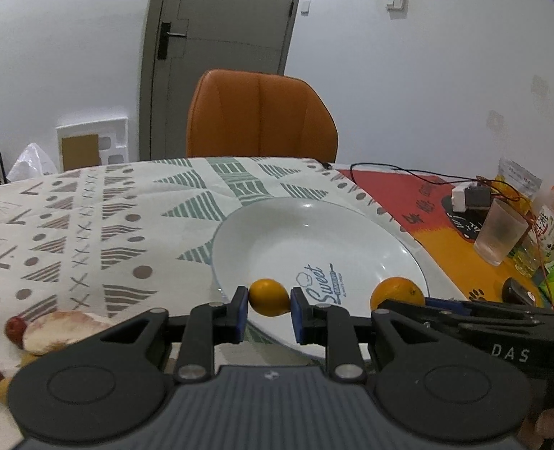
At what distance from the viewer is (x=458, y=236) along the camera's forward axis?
423 millimetres

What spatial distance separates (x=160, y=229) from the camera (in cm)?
27.2

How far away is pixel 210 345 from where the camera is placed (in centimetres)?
7.0

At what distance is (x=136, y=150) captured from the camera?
142.2 centimetres

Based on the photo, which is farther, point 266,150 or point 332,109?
point 332,109

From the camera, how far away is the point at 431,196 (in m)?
0.562

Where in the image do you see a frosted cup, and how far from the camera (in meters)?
(499, 234), 0.349 meters

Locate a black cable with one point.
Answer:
[398, 169]

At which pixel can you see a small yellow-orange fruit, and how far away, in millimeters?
(268,297), 137 millimeters

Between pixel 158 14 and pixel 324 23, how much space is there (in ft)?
2.973

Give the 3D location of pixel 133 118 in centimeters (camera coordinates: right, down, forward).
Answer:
(-83.1, -62.7, 131.0)

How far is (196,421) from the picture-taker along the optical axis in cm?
4.0

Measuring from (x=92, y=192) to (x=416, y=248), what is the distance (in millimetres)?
445

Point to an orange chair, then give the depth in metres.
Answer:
(258, 115), 0.722 metres

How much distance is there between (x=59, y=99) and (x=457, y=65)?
6.123 feet

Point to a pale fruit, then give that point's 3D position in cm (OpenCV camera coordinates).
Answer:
(58, 331), at (-15.2, 7.3, 12.7)

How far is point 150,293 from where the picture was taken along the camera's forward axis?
0.204 meters

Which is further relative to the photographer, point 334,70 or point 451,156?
point 334,70

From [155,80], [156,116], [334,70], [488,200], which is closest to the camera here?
[488,200]

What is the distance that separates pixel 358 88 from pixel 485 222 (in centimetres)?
90.1

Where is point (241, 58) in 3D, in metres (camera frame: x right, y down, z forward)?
(-0.211, -1.011, 1.382)

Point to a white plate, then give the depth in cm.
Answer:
[345, 224], 30.4 cm

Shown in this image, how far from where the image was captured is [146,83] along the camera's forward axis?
122.9cm
